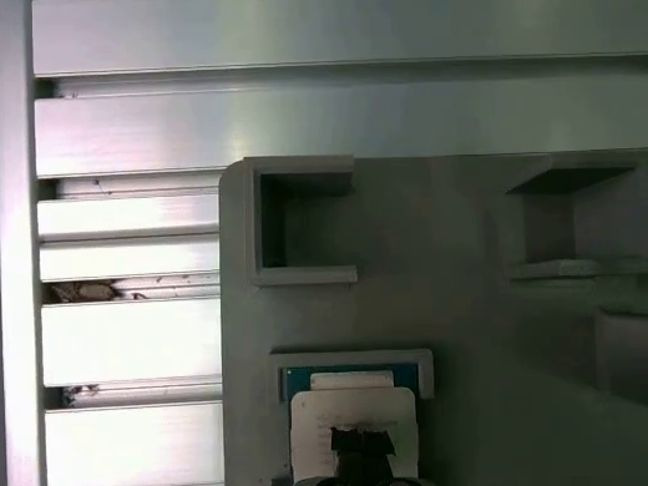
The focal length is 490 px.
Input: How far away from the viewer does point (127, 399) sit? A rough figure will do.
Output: Roughly 186 millimeters from the viewpoint.
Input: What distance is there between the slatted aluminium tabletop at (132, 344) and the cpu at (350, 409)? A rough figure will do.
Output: It comes to 86 millimeters.
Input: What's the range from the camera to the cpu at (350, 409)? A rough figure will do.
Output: 166 millimeters from the camera.
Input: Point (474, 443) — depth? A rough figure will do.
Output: Estimated at 180 millimeters.
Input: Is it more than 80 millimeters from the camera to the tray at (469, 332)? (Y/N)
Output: Y.
